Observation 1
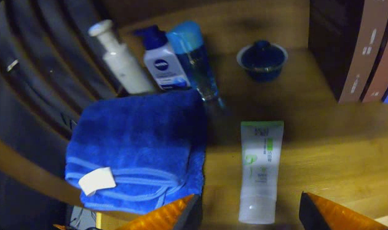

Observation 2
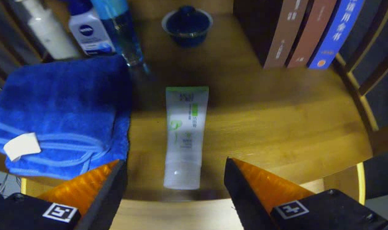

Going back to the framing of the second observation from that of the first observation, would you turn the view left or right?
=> Right
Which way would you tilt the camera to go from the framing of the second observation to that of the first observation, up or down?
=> Up
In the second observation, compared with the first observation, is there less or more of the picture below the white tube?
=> More
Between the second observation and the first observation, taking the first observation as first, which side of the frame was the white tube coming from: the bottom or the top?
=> The bottom
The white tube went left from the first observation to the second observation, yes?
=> Yes
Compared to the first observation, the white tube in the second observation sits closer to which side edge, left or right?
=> Left
